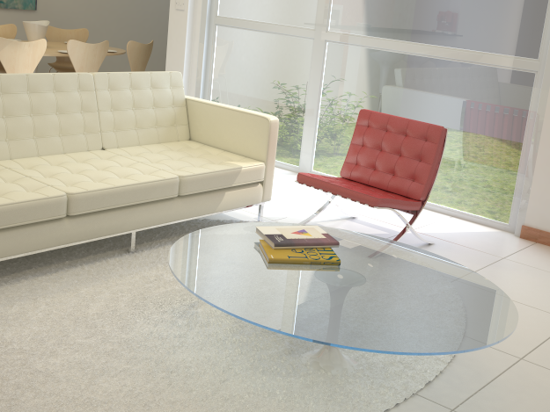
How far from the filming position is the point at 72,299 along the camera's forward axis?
3.79 metres

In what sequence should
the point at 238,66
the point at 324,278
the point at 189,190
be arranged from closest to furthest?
1. the point at 324,278
2. the point at 189,190
3. the point at 238,66

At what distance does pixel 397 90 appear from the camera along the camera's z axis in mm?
6204

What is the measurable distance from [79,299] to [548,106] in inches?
136

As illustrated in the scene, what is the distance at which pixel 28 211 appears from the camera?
382 centimetres

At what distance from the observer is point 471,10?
571cm

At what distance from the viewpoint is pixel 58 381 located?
3.02 meters

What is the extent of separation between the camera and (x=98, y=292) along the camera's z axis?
388 centimetres

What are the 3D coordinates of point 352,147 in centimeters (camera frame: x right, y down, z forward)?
(55, -42, 547)

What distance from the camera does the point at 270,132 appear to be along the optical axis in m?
5.14

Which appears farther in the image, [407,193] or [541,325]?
[407,193]

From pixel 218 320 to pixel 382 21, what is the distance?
3399 millimetres

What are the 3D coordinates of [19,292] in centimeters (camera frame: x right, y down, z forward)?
(-123, 42, 378)

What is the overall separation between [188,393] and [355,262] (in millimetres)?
965

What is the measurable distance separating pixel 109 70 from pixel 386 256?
788 centimetres

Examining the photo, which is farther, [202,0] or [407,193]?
[202,0]

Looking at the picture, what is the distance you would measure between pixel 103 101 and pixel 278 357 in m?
2.39

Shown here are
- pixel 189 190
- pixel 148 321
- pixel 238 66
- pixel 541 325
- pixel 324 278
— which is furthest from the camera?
pixel 238 66

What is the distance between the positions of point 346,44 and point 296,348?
3570 millimetres

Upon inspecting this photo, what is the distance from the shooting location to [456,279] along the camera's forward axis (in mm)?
3421

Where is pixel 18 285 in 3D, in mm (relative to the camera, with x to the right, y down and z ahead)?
(-1270, 391, 3877)

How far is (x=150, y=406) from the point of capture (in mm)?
2917
